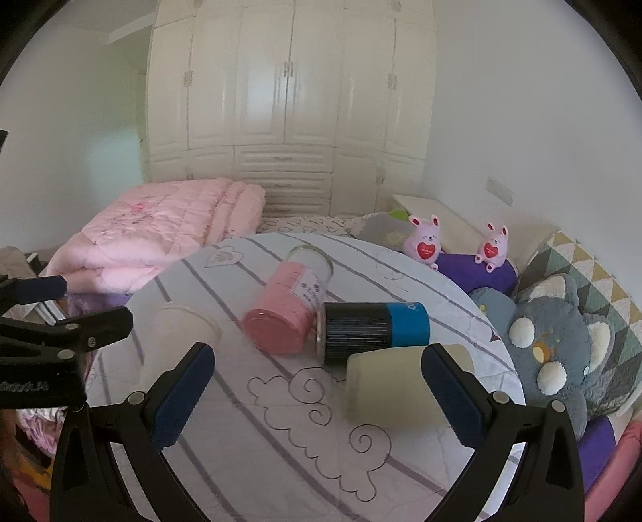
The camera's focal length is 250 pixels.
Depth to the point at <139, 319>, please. 26.7cm
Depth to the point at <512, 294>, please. 70.9cm
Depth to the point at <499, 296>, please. 64.3cm
